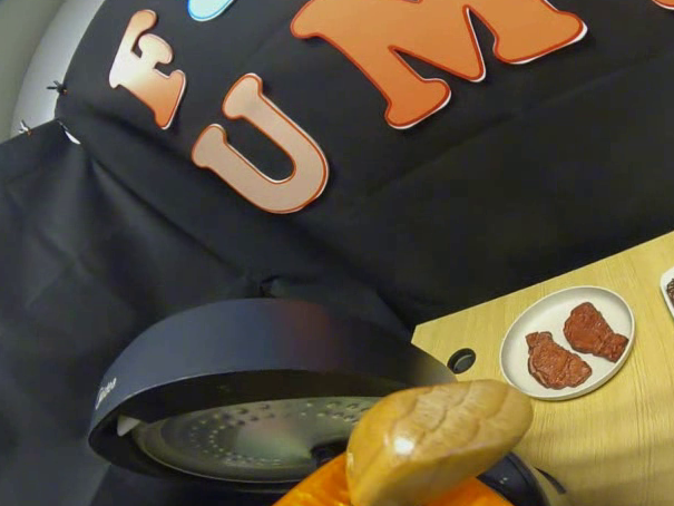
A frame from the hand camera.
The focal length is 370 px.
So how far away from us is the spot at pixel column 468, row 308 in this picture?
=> Around 74.4 centimetres.
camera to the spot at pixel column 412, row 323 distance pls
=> Around 86.3 centimetres.
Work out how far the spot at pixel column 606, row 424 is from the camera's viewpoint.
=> Around 27.7 centimetres.
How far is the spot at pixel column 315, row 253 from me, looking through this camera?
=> Around 79.9 centimetres.
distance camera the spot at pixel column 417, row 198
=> Around 61.5 centimetres.
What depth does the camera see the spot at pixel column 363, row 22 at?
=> Around 42.8 centimetres.
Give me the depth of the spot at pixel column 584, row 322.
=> Around 42.2 centimetres.
